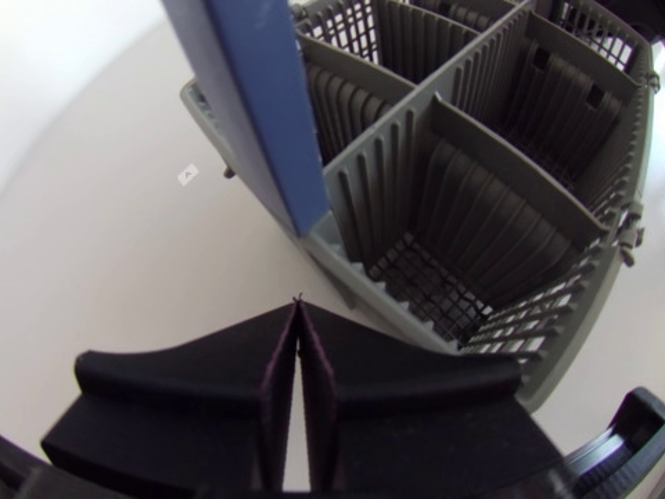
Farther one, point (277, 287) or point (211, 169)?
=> point (211, 169)
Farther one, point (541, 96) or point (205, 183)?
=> point (205, 183)
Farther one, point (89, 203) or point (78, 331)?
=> point (89, 203)
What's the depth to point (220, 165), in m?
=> 0.233
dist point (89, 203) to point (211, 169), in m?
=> 0.155
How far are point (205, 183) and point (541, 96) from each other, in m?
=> 0.267
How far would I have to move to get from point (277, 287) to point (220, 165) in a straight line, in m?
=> 0.114
